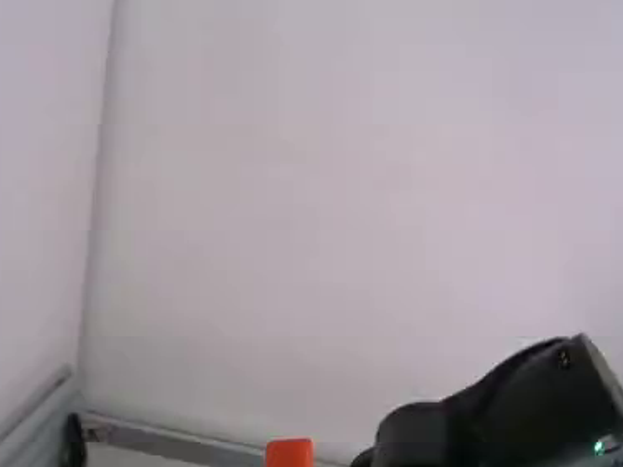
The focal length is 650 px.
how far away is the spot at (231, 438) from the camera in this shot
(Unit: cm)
The spot at (231, 438) sits about 99.7cm away.

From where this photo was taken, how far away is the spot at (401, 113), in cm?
Depth: 89.5cm.

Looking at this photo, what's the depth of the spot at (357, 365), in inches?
I'd estimate 37.9in.

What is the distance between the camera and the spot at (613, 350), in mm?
929mm.

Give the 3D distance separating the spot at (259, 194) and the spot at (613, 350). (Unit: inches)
~22.1in

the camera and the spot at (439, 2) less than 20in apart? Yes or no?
No.

